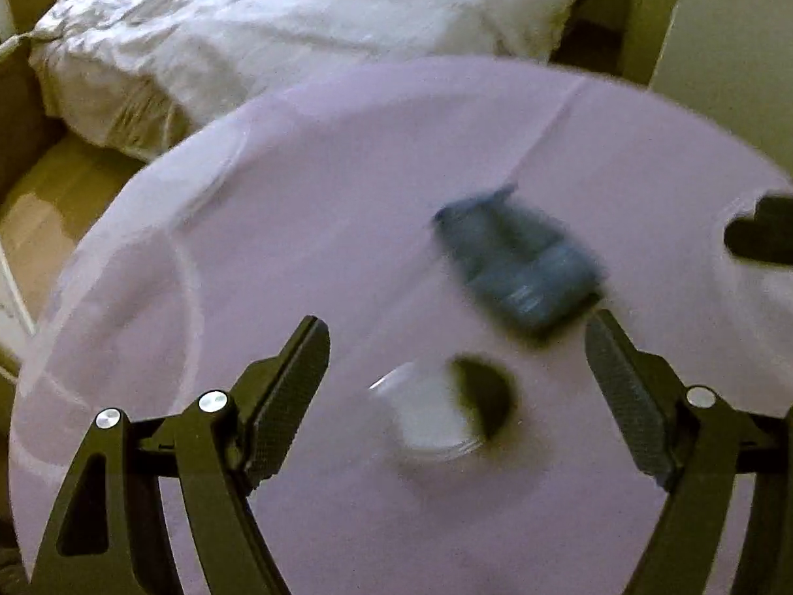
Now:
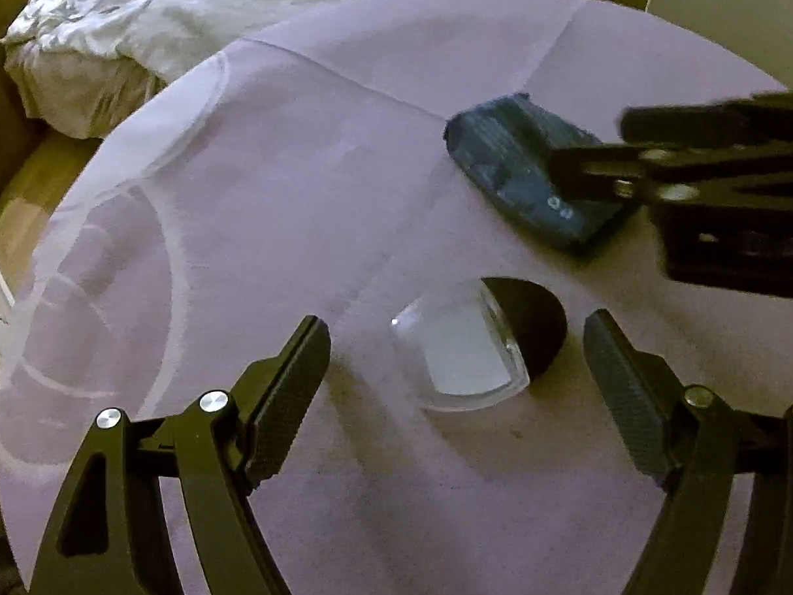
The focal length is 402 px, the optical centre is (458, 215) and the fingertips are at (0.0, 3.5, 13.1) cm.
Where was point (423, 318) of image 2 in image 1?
[401, 383]
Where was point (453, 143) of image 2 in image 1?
[437, 233]
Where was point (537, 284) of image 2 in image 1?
[500, 361]
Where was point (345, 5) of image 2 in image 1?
[358, 70]
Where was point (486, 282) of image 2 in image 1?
[453, 361]
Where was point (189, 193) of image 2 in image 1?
[205, 248]
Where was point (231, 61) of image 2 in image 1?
[250, 121]
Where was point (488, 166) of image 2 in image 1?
[465, 257]
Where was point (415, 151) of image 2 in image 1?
[406, 232]
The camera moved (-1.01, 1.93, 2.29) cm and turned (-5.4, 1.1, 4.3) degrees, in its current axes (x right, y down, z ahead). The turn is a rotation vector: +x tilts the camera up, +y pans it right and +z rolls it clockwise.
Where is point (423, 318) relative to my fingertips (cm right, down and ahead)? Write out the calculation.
Match in image 1: (401, 383)
Lens distortion: too large to triangulate
Depth by eye: about 12.7 cm
Right of the camera = (x - centre x) * depth / focal length = (423 - 458) * 12.7 / 402 = -1.1 cm
Down from the camera = (y - centre y) * depth / focal length = (318 - 215) * 12.7 / 402 = 3.3 cm
From the fingertips = (right, down, depth) - fingertips = (-1.1, 3.3, 12.7) - (0.0, 3.5, 13.1) = (-1.1, -0.2, -0.4) cm
Is that point where the fingertips would close? yes
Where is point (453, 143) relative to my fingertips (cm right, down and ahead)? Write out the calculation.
Match in image 1: (437, 233)
Lens distortion: small
Corrected for the turn = (437, 233) rotated by (5.4, -1.1, -4.3) degrees = (429, 197)
Parallax in y = 197 - 143 = 54 px
Pixels from centre = 197 - 215 = -18 px
Depth = (focal length * move down - pixels from centre * move ahead) / parallax = (402 * 1.93 - (-18) * 2.29) / 54 = (775.86 - (-41.22)) / 54 = 817.08 / 54 = 15.1 cm
Right of the camera = (x - centre x) * depth / focal length = (453 - 458) * 15.1 / 402 = -0.2 cm
Down from the camera = (y - centre y) * depth / focal length = (143 - 215) * 15.1 / 402 = -2.7 cm
From the fingertips = (right, down, depth) - fingertips = (-0.2, -2.7, 15.1) - (0.0, 3.5, 13.1) = (-0.2, -6.2, 2.0) cm
Is that point where the fingertips would close? no
